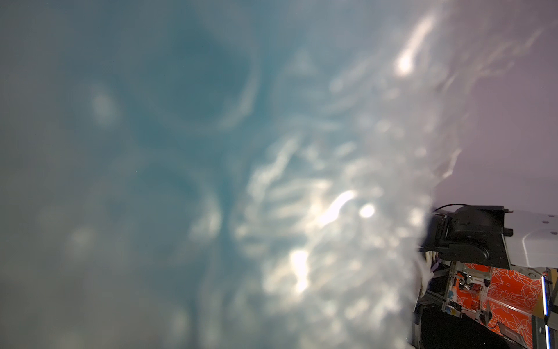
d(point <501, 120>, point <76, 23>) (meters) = 0.735
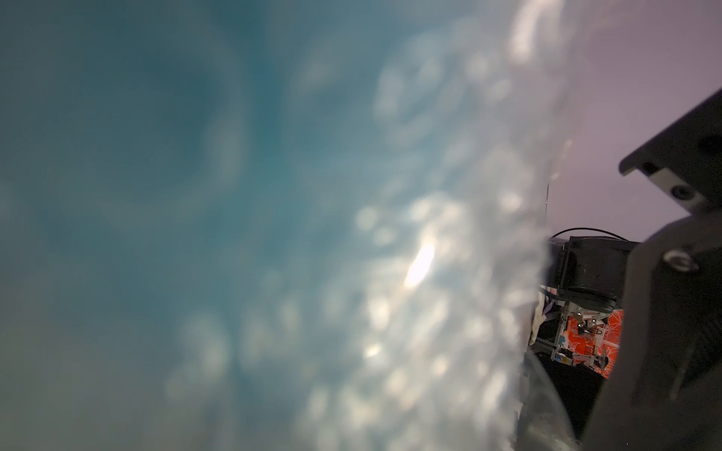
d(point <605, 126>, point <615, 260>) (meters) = 0.304
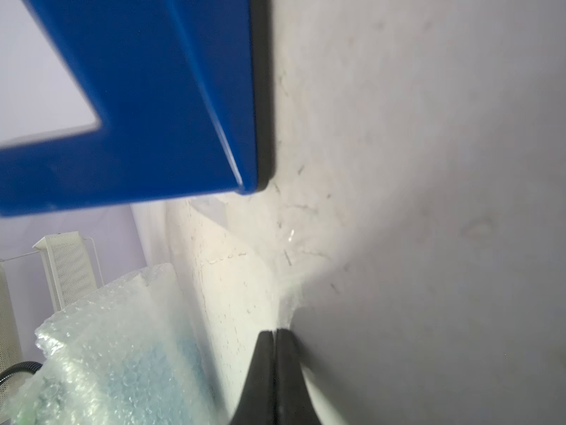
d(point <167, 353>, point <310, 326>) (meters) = 0.182
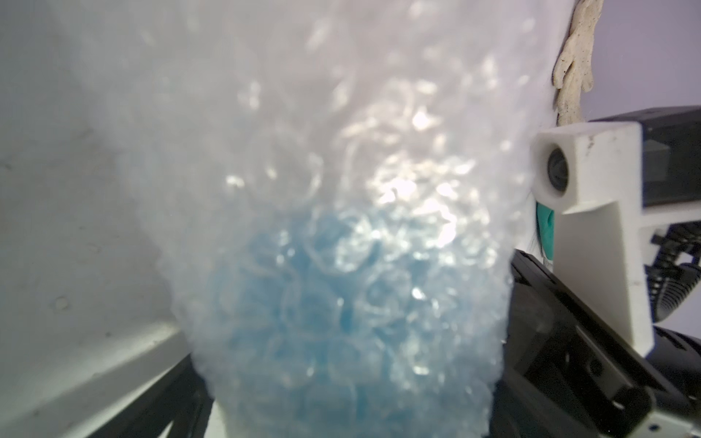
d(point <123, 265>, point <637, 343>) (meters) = 0.185
